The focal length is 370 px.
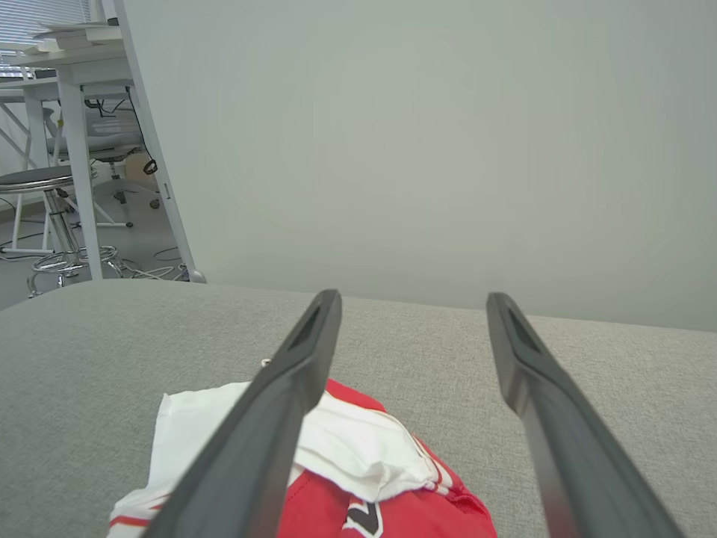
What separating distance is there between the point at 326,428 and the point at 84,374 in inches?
12.14

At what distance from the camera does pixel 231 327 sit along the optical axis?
1.462ft

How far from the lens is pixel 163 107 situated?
0.79 metres

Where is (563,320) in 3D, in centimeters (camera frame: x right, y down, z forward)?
(26.2, 6.7, 44.0)

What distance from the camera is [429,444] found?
26.7 centimetres

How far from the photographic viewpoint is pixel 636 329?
1.335 feet

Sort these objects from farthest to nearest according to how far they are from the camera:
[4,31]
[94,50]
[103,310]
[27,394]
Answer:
1. [4,31]
2. [94,50]
3. [103,310]
4. [27,394]

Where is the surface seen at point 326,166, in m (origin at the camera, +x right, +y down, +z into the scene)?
(-0.057, -0.190, 0.687)

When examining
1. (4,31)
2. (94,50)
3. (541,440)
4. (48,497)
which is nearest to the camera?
(541,440)

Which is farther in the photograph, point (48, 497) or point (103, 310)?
point (103, 310)

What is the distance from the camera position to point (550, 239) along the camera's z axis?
1.863 ft

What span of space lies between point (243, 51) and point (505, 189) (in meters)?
0.52

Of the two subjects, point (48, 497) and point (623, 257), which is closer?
point (48, 497)

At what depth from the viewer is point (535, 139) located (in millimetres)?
519

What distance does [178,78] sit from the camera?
741 mm

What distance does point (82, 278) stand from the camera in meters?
1.59

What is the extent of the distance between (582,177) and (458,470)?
46.9cm

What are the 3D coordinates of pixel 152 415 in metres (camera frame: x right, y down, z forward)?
(-0.172, 0.123, 0.324)

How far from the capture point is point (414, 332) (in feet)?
1.34

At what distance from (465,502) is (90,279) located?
181.8cm

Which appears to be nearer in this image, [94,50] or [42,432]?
[42,432]

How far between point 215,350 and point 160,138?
0.62m

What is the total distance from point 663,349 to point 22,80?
2282 millimetres
